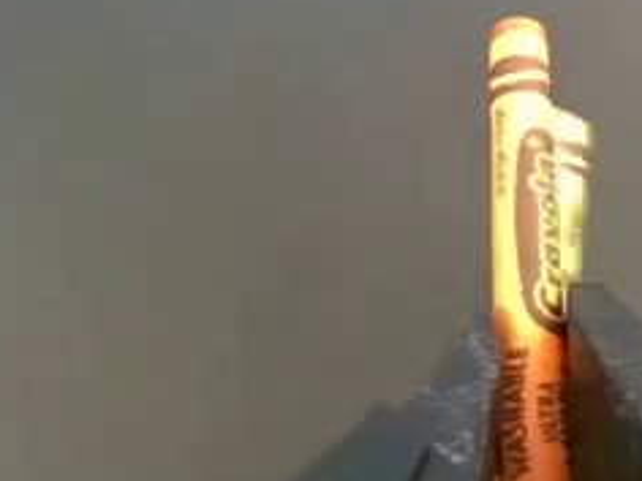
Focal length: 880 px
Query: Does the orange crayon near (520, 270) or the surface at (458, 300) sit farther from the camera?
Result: surface at (458, 300)
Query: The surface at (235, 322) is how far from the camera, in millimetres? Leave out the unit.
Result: 155
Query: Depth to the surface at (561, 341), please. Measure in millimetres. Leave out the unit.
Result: 94
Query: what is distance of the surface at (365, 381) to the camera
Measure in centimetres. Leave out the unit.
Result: 15.2
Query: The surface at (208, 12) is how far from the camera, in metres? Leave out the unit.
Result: 0.178
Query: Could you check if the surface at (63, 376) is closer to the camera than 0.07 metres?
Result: no
